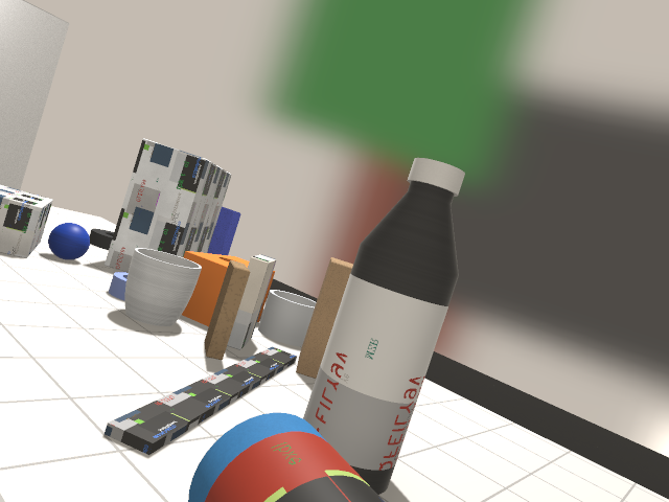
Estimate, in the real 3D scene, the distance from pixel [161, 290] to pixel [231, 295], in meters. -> About 0.07 meters.
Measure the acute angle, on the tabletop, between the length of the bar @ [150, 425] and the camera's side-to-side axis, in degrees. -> About 77°.
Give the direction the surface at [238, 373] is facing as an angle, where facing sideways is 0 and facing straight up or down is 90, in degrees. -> About 90°.
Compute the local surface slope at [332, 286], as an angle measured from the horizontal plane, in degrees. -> About 90°.
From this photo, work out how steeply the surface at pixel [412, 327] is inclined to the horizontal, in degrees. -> About 90°.
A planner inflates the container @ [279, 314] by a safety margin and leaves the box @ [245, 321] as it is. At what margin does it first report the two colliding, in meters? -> About 0.03 meters.
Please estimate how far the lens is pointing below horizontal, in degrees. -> About 2°.
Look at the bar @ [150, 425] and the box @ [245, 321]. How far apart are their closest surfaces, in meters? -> About 0.02 meters.
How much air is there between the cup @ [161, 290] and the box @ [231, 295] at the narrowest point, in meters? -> About 0.03 meters.
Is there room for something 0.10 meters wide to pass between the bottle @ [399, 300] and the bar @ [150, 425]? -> No.
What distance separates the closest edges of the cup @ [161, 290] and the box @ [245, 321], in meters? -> About 0.04 meters.
